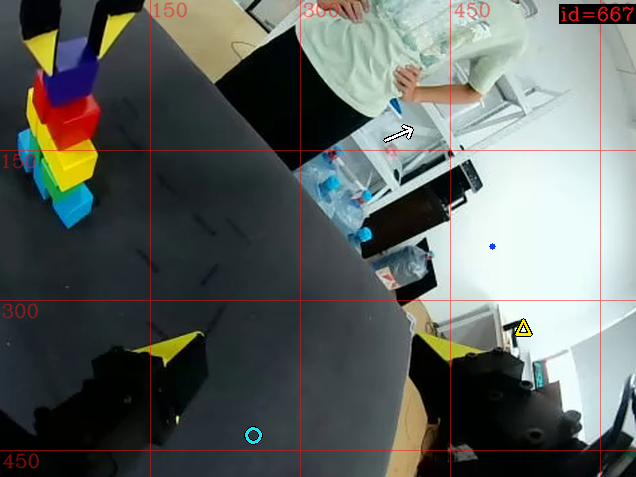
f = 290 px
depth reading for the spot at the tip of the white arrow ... 170 cm.
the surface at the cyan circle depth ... 24 cm.
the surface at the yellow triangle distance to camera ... 206 cm.
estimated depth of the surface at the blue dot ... 191 cm.
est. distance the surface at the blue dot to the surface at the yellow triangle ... 97 cm.
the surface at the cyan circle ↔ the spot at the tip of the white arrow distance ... 185 cm.
